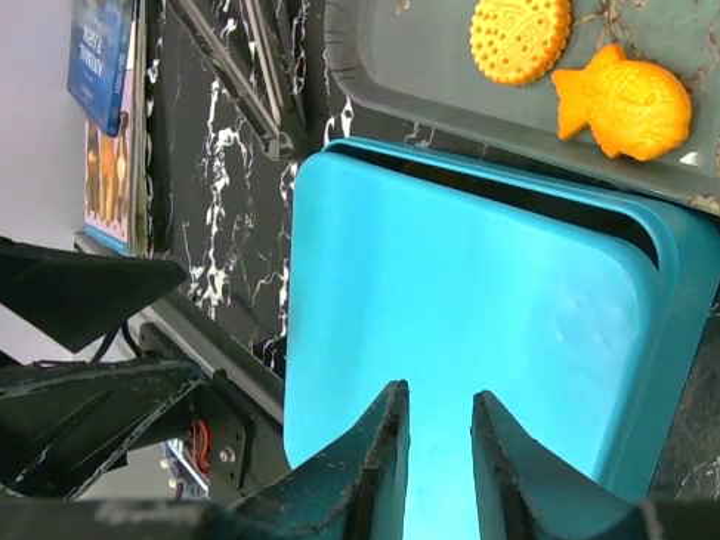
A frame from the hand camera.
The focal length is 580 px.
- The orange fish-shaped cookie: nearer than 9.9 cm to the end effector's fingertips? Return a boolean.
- False
